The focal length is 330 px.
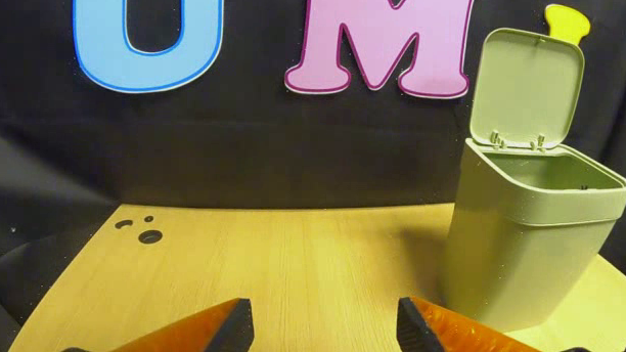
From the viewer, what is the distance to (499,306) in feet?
1.210

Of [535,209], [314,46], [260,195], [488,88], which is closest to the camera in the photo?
[535,209]

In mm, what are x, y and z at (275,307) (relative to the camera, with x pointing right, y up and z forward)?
(-59, -234, 473)

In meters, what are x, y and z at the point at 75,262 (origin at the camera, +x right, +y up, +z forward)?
(-0.470, -0.202, 0.503)

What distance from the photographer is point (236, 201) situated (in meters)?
0.692

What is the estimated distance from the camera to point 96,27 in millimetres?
419

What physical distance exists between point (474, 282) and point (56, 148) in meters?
0.815

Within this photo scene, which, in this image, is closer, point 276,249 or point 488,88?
point 488,88

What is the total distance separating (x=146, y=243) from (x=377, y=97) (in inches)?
21.86

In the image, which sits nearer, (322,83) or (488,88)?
(488,88)

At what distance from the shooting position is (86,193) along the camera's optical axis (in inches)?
24.67

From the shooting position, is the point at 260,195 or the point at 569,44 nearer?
the point at 569,44

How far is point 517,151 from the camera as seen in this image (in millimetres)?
435

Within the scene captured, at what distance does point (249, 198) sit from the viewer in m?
0.689

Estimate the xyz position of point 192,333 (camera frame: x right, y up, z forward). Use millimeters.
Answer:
(-48, -72, 112)

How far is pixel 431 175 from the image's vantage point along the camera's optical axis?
0.680 metres

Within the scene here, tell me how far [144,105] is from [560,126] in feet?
2.376

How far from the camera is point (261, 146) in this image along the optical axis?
60.8cm

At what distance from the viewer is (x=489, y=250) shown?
14.12 inches

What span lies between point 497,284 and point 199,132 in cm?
56.0

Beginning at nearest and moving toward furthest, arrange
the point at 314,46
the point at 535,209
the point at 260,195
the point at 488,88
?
the point at 535,209 → the point at 488,88 → the point at 314,46 → the point at 260,195

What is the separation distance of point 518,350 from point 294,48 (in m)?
0.530

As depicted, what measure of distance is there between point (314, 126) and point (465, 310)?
437 mm
